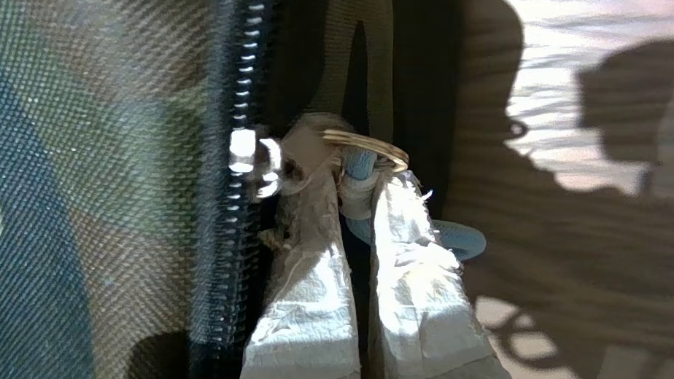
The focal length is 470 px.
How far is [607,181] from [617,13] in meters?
0.071

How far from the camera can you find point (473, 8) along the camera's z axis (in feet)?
0.722

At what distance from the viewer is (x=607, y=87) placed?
0.687ft

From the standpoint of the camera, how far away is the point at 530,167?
0.227m

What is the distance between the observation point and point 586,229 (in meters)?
0.223

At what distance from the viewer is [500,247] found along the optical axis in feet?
0.783

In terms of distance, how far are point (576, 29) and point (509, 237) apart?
0.322 ft

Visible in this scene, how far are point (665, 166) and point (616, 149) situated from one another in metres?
0.020

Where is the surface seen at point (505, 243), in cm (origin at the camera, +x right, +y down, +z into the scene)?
(8.3, 2.7, 23.8)

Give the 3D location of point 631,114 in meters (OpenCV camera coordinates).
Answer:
(0.125, -0.032, 0.208)

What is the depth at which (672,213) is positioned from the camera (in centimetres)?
20.8

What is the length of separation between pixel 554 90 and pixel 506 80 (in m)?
0.021

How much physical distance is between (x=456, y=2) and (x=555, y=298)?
0.148 metres

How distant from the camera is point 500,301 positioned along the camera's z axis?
0.244 meters

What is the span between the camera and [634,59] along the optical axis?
0.204 metres

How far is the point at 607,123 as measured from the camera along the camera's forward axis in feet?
0.695

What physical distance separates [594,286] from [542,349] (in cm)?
4.1

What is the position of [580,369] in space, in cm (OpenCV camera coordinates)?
(11.9, 8.8, 23.4)
